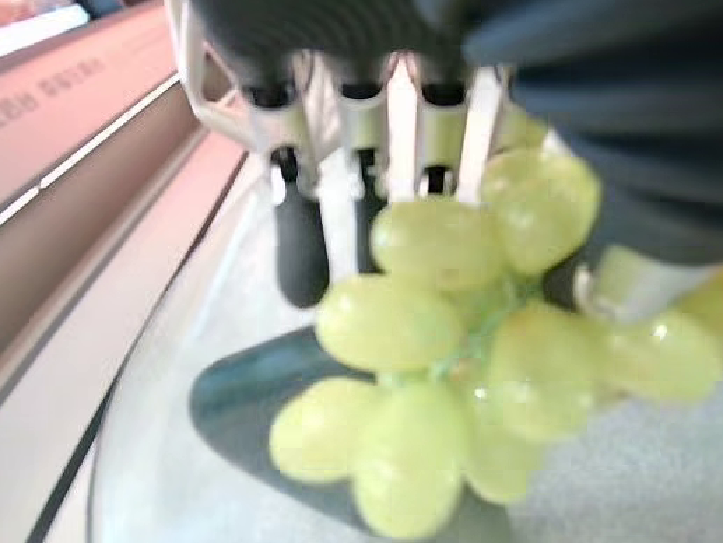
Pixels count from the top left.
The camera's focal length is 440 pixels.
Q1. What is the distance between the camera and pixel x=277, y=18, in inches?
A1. 2.9

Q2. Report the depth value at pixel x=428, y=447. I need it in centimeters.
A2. 10.2

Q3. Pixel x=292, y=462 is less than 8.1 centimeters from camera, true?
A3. No.

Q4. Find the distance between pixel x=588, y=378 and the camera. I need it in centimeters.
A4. 9.5

